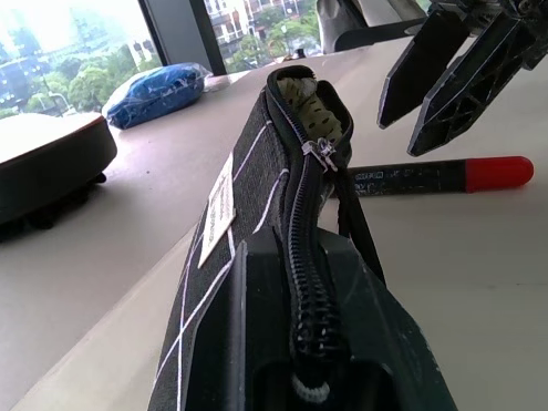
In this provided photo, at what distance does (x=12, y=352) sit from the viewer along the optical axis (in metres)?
0.224

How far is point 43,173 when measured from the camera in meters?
0.352

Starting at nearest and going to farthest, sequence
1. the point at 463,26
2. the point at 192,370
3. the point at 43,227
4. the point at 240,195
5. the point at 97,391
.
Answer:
the point at 192,370, the point at 240,195, the point at 97,391, the point at 463,26, the point at 43,227

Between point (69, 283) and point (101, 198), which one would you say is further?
point (101, 198)

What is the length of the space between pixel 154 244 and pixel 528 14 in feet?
0.783

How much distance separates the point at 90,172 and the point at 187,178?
8.7 centimetres

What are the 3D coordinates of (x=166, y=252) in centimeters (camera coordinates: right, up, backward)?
(-6.9, -3.0, -27.9)

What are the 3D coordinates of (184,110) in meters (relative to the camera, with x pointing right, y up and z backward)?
(-0.129, 0.136, -0.631)

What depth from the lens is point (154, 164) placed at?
0.453 metres

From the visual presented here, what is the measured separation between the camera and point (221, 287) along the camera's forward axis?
0.235ft

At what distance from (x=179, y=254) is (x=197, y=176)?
129 millimetres

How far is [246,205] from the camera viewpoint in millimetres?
135

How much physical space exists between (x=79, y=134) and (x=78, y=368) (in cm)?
23.8

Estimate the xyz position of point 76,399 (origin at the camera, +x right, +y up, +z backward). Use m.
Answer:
(-0.086, -0.084, -0.183)

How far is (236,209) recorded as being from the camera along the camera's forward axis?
143mm

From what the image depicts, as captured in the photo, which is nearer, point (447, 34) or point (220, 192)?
point (220, 192)

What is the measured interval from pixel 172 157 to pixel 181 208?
13.5 cm

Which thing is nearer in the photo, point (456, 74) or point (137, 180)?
point (456, 74)

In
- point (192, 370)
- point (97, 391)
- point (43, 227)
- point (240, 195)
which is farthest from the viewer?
point (43, 227)

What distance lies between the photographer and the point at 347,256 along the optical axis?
76 millimetres

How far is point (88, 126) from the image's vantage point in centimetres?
38.9

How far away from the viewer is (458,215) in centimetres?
23.0

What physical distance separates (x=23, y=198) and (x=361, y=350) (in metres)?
0.357
